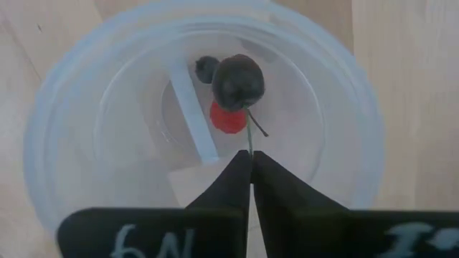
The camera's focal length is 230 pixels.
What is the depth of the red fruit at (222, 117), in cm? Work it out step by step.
Real size ≈ 2.3 cm
Endpoints: (210, 114), (245, 125)
Size in the image = sqrt((245 - 210)^2 + (125 - 114)^2) = 37 px
Depth = focal length * real size / size in the image = 230 * 2.3 / 37 = 14.3 cm
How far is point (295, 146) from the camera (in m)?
0.165
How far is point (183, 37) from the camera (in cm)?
13.4
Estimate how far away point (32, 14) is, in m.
0.123
